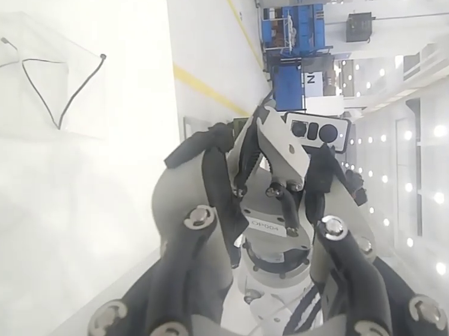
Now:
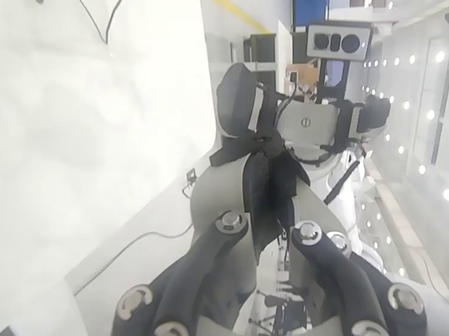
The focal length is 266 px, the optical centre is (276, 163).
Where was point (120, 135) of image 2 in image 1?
[59, 221]
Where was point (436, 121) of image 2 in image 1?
[415, 193]
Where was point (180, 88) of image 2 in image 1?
[144, 169]
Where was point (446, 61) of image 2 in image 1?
[413, 139]
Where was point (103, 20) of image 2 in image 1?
[58, 106]
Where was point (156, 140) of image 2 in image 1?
[107, 224]
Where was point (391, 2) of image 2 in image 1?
[358, 92]
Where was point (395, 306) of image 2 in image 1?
on the gripper
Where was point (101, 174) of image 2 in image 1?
[22, 270]
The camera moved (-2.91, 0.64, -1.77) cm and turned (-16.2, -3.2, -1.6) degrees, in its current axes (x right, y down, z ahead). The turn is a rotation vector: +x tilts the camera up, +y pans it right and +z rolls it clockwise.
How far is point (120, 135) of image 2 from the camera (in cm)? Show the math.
Match in image 1: (59, 221)
Lens distortion: small
Corrected for the turn = (59, 221) rotated by (16.2, 3.2, 1.6) degrees = (86, 139)
Shift in x = 86 - 120 = -34 px
Pixels from centre = 86 - 276 = -190 px
Depth = (focal length * move right - pixels from centre * move ahead) / shift = (266 * (-2.91) - (-190) * (-1.77)) / (-34) = (-774.06 - 336.3) / (-34) = -1110.36 / (-34) = 32.7 cm
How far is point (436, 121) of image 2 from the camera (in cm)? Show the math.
Match in image 1: (415, 193)
Lens distortion: small
Corrected for the turn = (415, 193) rotated by (16.2, 3.2, 1.6) degrees = (436, 121)
Shift in x = 436 - 436 = 0 px, too small to triangulate
Estimated depth ≈ 561.6 cm
